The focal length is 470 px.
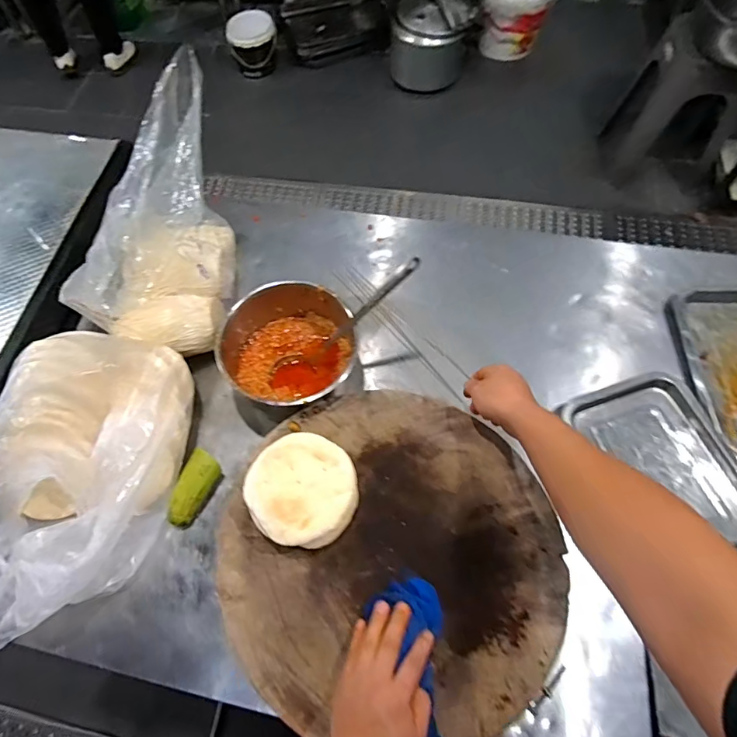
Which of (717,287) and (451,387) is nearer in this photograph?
(451,387)

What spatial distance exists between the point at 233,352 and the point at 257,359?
38 mm

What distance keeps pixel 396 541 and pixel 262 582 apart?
167 millimetres

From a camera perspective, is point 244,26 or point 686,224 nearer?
point 686,224

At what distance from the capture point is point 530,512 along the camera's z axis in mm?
570

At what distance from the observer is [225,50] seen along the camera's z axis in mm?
2309

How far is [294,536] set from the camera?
0.51 metres

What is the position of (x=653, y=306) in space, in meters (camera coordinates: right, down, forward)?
(0.449, -0.096, 0.793)

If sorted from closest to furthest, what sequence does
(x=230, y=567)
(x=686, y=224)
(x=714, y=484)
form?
(x=230, y=567) → (x=714, y=484) → (x=686, y=224)

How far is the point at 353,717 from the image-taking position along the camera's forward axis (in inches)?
17.09

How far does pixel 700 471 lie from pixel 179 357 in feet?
2.42

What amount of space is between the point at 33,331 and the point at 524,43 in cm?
241.1

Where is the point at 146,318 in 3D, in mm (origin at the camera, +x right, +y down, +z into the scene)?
(-328, -72, 668)

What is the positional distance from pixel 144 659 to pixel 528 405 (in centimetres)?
57.0

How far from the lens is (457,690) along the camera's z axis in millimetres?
486

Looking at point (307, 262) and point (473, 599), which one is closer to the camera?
point (473, 599)

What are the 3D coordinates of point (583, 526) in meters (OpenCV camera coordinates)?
(0.184, 0.137, 0.413)

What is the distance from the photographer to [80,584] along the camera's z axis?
1.686 ft

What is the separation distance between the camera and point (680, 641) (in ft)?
1.04

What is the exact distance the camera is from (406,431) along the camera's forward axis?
613mm

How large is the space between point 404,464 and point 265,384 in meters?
0.24

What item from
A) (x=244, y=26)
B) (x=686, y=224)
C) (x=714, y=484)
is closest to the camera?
(x=714, y=484)

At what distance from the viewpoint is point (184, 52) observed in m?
0.58
